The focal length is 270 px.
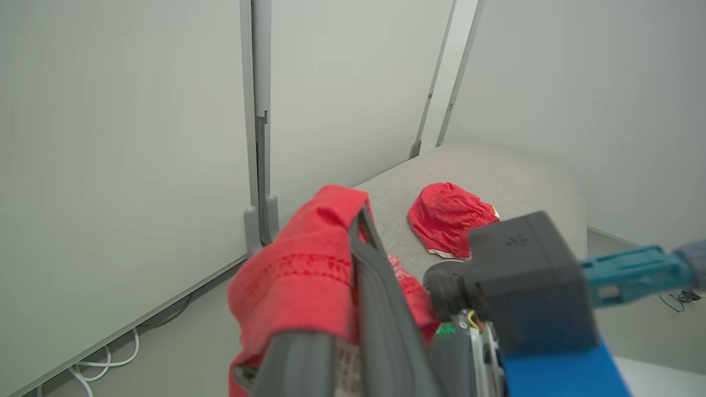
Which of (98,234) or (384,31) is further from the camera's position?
(384,31)

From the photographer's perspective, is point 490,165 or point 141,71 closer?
point 141,71

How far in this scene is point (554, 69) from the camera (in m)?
1.096

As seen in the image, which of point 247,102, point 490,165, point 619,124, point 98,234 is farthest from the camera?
point 619,124

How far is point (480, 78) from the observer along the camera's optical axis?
51.17 inches

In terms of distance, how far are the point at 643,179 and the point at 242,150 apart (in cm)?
150.3

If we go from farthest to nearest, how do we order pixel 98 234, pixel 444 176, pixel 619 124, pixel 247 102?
pixel 619 124
pixel 444 176
pixel 247 102
pixel 98 234

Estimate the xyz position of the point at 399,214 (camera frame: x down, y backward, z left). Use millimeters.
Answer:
(50, -595, -103)

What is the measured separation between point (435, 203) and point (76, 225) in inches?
25.42

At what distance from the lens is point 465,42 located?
1294mm

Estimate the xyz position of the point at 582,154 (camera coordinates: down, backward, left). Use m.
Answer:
(-0.162, -1.133, -1.000)

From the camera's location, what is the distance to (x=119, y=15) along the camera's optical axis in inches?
15.22

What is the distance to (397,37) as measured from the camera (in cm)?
102.0

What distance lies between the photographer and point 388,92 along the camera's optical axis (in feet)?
3.692

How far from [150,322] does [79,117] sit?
21.24 inches

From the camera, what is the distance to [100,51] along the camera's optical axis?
38.5 centimetres

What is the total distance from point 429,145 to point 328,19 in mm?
1050

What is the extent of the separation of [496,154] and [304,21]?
0.822 m

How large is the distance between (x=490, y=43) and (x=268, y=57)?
109.4 centimetres

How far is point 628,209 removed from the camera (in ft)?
3.607

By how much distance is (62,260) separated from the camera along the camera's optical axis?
44.2cm

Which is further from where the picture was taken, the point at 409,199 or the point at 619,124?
the point at 619,124

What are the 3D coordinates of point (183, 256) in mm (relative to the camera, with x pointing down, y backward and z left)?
(157, -644, 412)
